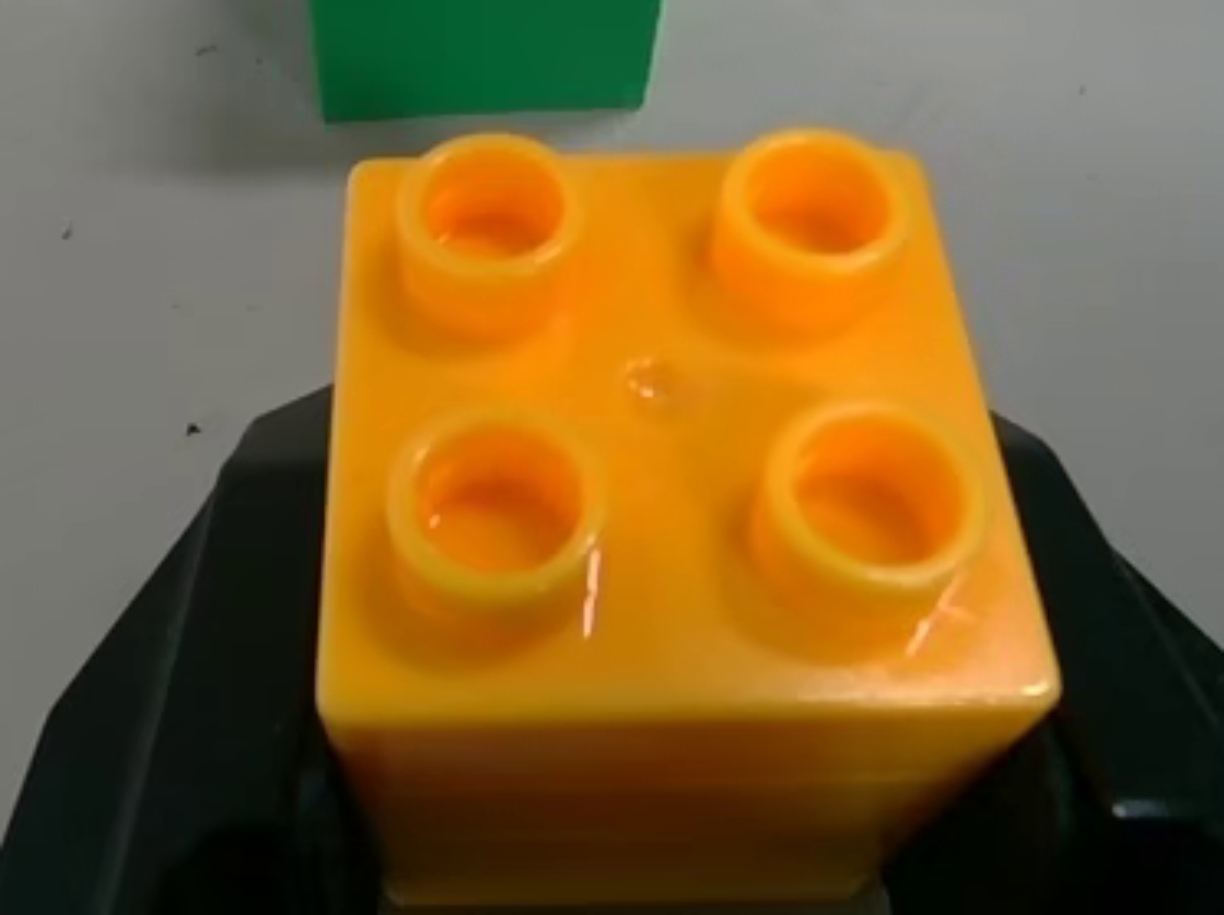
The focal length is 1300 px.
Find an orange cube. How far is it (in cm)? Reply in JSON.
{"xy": [684, 614], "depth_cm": 6.1}
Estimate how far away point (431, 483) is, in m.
0.063
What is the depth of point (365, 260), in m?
0.074
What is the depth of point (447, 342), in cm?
7.0
